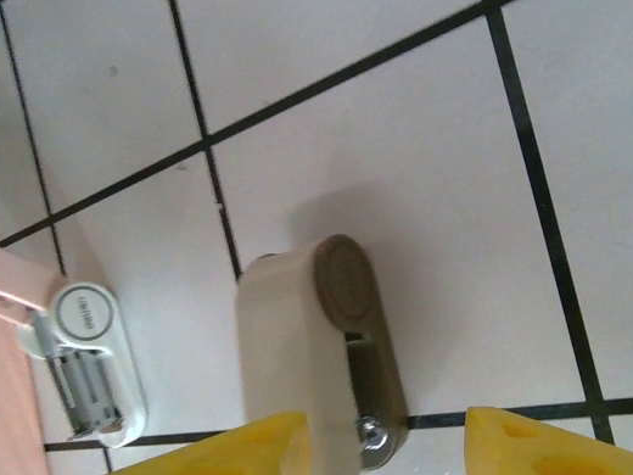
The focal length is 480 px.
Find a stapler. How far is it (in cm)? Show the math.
Pixel: (67, 324)
Edges: (17, 257), (138, 435)
Size in pixels = √((138 − 17)² + (435 − 257)²) = 215 px
Real size ≈ 8.1 cm
Distance from the camera = focal length × real size ÷ size in pixels = 480 × 8.1 ÷ 215 = 18.1 cm
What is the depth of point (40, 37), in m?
0.20
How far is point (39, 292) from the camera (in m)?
0.17
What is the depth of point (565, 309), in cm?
11.5
